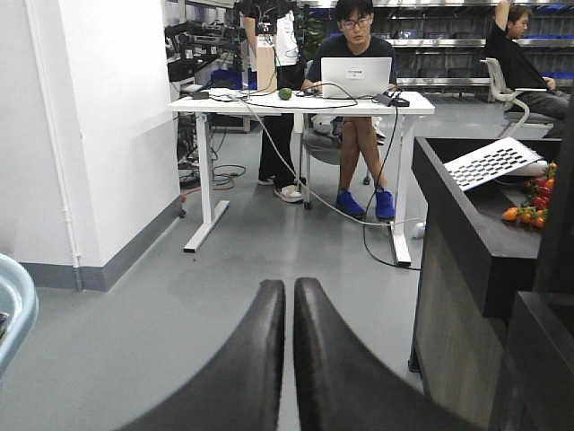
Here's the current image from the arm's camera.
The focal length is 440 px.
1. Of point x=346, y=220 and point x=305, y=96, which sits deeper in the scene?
point x=346, y=220
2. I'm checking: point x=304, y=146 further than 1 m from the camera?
yes
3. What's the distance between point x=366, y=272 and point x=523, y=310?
1.56 m
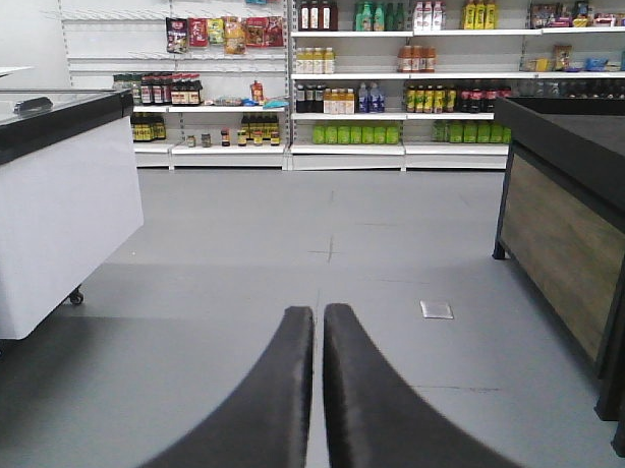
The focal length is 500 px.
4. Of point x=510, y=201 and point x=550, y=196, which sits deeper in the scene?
point x=510, y=201
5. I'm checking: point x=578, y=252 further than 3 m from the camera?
no
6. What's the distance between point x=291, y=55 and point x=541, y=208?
2.67 m
